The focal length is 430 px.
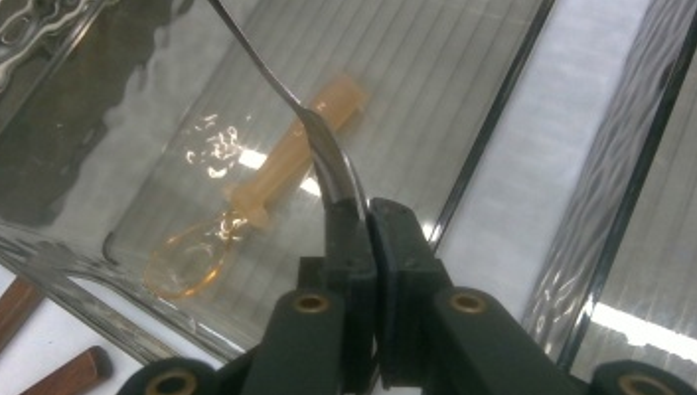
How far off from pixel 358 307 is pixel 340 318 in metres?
0.011

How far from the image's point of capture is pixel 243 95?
0.224 m

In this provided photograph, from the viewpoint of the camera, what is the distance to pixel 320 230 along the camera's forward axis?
0.195 meters

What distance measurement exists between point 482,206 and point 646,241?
0.209 feet

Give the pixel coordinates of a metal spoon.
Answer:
(305, 115)

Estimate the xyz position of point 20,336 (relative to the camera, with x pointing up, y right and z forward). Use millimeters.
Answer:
(-69, -163, 201)

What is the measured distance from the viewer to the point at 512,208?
0.188 m

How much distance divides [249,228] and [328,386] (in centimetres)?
15.0

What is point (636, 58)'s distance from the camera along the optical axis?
0.185 m

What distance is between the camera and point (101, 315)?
0.130 meters

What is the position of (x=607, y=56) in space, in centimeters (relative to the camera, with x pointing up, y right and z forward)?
(6.5, 11.8, 20.3)

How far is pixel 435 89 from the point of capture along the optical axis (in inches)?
8.23

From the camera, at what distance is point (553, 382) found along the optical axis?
0.055 meters

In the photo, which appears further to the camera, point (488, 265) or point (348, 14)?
point (348, 14)

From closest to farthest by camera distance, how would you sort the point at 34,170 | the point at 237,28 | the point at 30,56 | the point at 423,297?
the point at 423,297
the point at 34,170
the point at 30,56
the point at 237,28

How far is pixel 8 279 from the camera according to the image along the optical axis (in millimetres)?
213

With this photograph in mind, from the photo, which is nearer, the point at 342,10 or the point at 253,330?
the point at 253,330
